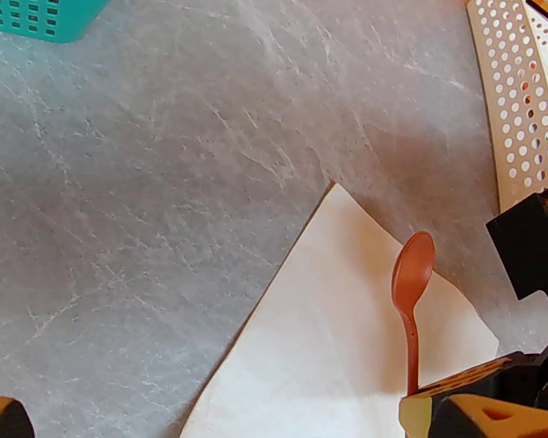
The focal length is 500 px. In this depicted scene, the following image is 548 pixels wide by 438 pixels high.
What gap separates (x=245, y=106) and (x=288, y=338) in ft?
0.477

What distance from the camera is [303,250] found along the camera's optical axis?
0.301m

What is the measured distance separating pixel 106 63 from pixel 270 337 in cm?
18.6

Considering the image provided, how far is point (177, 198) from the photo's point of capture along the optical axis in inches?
10.77

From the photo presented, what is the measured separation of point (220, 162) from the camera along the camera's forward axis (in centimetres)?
29.2

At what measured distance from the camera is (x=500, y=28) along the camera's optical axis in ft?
1.403

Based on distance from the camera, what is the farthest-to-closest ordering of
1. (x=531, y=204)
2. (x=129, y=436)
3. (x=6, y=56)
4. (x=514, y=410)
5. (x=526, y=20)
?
(x=526, y=20)
(x=6, y=56)
(x=129, y=436)
(x=531, y=204)
(x=514, y=410)

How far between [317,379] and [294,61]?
21.5cm

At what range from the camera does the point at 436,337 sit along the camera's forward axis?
33.2 centimetres

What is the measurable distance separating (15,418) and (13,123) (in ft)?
0.663

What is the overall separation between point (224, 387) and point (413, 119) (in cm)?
25.3

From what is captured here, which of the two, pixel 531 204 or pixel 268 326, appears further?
pixel 268 326

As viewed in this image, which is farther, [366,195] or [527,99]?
[527,99]

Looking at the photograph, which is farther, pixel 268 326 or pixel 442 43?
pixel 442 43

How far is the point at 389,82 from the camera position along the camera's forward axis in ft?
1.263

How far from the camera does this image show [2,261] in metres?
0.219

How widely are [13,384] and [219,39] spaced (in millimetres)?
248

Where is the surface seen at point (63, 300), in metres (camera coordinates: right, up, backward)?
(-0.103, -0.042, -0.230)

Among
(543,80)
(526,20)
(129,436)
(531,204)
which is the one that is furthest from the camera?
(526,20)

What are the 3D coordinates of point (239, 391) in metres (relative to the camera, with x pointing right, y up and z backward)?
(-0.017, -0.093, -0.258)

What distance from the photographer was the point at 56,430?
20.9 cm

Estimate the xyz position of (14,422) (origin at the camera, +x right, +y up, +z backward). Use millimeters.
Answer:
(-50, -42, -82)

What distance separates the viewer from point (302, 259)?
11.78 inches
